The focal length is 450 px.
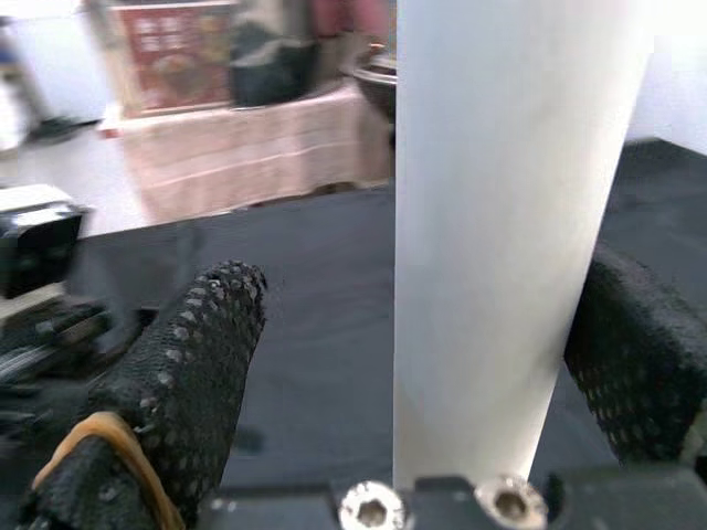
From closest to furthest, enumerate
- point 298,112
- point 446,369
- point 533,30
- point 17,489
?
1. point 533,30
2. point 446,369
3. point 17,489
4. point 298,112

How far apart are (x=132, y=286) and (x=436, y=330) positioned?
0.373 meters

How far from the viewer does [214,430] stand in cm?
6.8

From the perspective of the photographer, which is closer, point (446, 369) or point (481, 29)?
point (481, 29)

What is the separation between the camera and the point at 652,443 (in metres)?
0.065

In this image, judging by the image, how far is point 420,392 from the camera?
88 millimetres

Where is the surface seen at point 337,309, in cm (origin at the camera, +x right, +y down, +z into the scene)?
(-1.8, 4.0, 36.6)

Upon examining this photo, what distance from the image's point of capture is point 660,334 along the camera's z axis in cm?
6.4

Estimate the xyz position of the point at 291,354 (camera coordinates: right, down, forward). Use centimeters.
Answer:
(-5.0, 6.8, 32.2)

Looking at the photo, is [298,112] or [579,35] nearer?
[579,35]

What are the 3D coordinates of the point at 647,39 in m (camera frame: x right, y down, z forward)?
(0.039, -0.030, 0.060)

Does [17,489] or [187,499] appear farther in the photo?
[17,489]

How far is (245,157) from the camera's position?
104.0 centimetres

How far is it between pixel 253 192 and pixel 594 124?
108.3cm

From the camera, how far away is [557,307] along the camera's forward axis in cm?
7.4

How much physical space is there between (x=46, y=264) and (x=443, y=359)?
8.91 inches

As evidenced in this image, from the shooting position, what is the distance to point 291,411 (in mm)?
281

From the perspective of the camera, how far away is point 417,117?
66 millimetres

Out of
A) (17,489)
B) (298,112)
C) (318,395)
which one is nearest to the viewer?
(17,489)

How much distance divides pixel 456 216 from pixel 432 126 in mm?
14

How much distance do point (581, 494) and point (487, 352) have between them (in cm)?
2.8

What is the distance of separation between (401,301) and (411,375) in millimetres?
16

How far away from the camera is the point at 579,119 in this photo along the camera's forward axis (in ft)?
0.198
